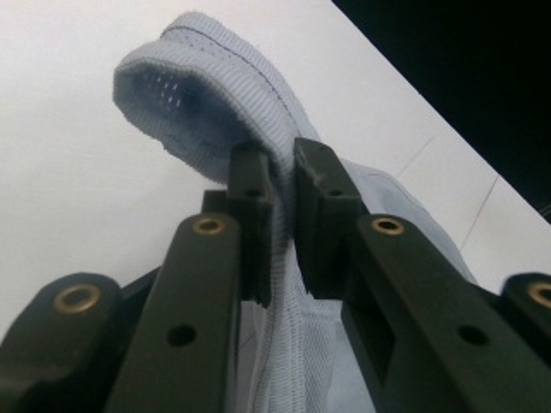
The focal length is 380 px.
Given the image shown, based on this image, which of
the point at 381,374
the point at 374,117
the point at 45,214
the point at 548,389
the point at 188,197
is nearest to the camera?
the point at 548,389

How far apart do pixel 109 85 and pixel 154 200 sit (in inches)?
3.77

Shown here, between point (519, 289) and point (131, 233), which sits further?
point (131, 233)

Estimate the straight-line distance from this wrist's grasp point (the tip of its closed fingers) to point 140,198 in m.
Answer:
0.146

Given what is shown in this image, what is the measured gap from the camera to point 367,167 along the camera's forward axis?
355 mm

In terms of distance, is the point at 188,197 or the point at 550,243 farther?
the point at 550,243

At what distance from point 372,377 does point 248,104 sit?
7.5 centimetres

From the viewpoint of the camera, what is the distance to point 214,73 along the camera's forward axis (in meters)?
0.103

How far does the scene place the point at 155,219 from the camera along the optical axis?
0.227m

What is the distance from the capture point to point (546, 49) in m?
0.762

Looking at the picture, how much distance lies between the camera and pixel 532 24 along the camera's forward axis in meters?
0.751

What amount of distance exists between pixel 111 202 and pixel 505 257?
39.0 centimetres

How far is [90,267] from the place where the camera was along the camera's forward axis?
19.3 centimetres

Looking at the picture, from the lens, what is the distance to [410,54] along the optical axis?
2.914 ft

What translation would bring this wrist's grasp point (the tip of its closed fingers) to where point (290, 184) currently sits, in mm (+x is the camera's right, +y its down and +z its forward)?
(7, -2, 2)

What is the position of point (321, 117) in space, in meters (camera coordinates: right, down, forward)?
(0.043, -0.086, 0.364)

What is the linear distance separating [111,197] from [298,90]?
22.2cm

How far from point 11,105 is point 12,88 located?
1.4 cm

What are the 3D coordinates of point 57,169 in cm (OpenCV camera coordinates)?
(-12.7, -2.2, 20.9)

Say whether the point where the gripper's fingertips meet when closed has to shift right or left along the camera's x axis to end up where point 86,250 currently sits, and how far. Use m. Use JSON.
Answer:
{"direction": "left", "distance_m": 0.100}

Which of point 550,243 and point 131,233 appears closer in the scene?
point 131,233

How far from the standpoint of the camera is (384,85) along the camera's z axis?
0.461 metres

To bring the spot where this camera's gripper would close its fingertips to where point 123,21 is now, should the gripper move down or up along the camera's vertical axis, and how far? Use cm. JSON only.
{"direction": "up", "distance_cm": 14.6}

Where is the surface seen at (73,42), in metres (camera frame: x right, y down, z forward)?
(-0.146, -0.119, 0.259)

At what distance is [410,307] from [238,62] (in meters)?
0.085

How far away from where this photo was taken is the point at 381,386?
7.2 cm

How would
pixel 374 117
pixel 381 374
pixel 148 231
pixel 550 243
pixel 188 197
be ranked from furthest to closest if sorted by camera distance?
1. pixel 550 243
2. pixel 374 117
3. pixel 188 197
4. pixel 148 231
5. pixel 381 374
